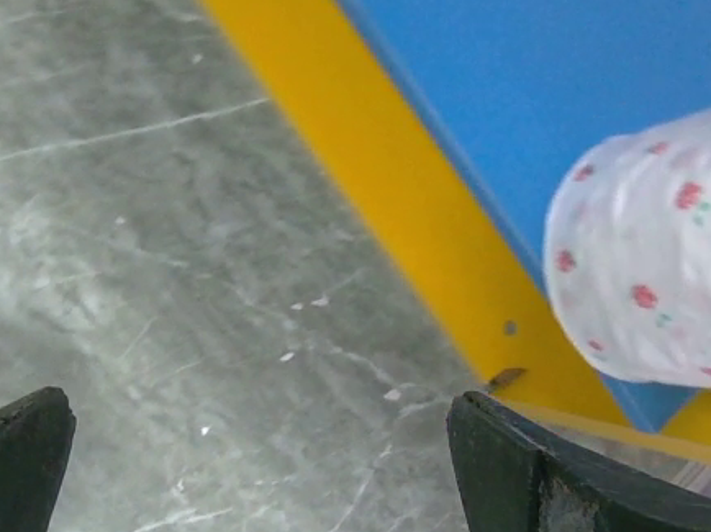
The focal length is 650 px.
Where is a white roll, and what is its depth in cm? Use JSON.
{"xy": [670, 233], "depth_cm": 21.3}
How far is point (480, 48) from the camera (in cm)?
26.9
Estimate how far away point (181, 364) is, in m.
0.386
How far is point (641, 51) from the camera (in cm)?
28.7
